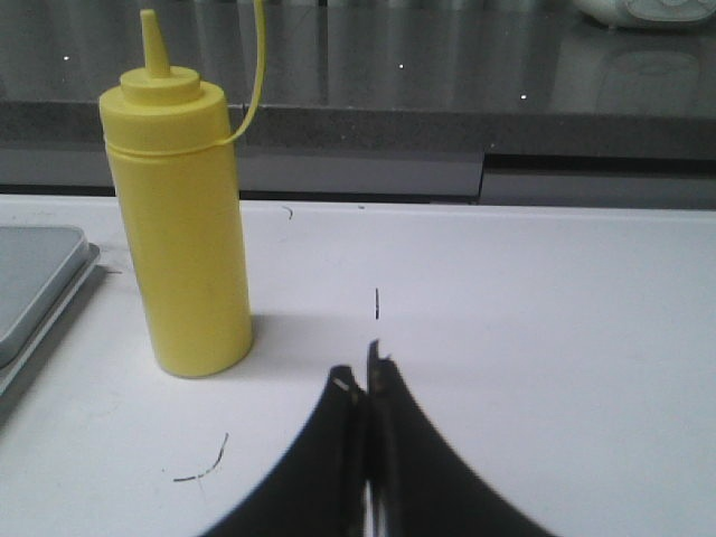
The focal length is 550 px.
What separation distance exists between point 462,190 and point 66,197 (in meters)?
0.391

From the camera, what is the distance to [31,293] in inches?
13.72

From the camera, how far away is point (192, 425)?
12.05 inches

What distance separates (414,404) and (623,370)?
0.305 m

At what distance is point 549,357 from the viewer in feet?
1.178

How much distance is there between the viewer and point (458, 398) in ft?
1.074

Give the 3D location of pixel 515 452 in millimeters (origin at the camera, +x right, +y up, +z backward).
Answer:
(86, -105, -296)

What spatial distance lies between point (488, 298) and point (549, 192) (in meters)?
0.187

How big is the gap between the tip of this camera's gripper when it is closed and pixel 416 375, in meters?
0.233

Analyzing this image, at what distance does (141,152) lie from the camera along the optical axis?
0.856ft

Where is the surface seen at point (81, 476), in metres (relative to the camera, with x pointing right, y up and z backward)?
(-0.137, -0.110, -0.279)

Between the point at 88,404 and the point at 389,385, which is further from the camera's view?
the point at 88,404

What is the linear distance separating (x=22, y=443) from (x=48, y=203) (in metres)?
0.307

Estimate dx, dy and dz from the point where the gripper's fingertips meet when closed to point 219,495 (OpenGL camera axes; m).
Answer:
(-0.069, -0.085, -0.155)

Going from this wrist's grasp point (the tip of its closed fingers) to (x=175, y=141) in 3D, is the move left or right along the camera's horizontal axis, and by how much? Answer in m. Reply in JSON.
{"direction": "left", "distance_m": 0.088}

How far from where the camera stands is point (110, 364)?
1.134ft

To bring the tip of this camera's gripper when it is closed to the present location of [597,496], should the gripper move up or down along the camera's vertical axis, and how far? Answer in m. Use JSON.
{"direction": "down", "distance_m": 0.087}

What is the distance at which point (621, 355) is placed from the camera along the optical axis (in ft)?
1.188

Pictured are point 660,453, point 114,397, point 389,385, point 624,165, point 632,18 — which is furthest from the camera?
point 632,18

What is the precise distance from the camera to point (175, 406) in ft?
1.041

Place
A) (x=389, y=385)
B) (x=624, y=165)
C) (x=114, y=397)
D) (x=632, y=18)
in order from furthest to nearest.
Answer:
(x=632, y=18)
(x=624, y=165)
(x=114, y=397)
(x=389, y=385)

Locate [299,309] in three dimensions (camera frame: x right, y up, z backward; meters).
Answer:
(-0.040, -0.039, -0.398)

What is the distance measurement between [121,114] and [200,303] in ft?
0.355

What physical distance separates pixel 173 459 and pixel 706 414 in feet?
0.979

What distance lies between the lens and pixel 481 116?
0.491 meters

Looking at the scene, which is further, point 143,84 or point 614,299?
point 614,299
